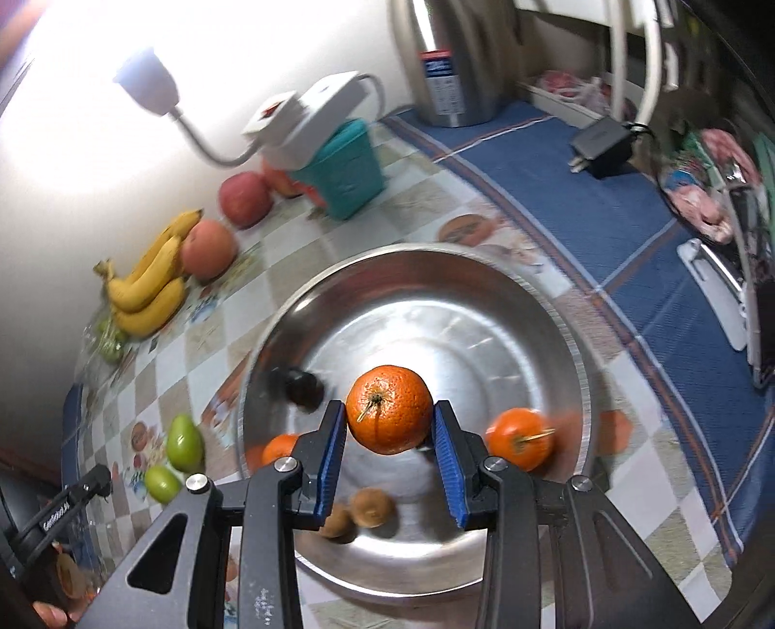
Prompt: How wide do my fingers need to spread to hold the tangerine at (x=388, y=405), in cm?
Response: 3.3 cm

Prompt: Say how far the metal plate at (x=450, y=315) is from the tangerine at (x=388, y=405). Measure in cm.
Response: 11.6 cm

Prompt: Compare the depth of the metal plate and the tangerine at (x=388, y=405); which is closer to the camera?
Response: The tangerine

